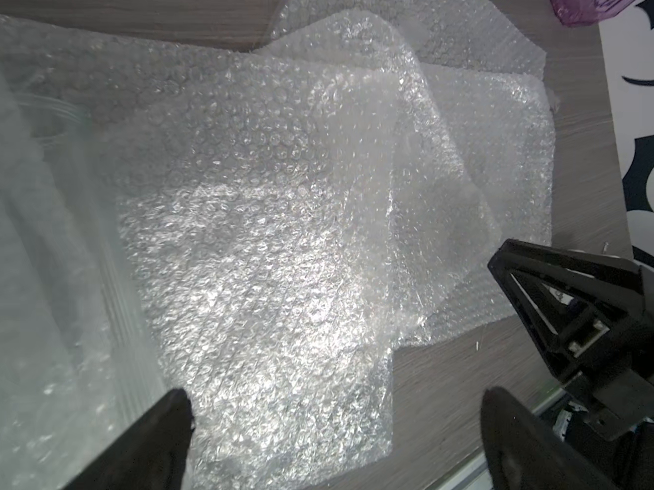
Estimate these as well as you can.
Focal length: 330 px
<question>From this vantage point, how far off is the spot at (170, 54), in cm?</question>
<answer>It's about 21.1 centimeters away.</answer>
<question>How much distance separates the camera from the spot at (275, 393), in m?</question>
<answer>Somewhere near 0.252 meters.</answer>
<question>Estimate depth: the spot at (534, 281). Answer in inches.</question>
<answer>About 9.3 inches.</answer>
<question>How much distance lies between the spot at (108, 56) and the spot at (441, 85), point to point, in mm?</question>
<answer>roughly 280 millimeters</answer>
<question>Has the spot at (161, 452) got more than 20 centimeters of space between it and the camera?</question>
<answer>No</answer>
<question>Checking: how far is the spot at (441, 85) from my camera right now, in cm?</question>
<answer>I'd say 32.1 centimeters.</answer>
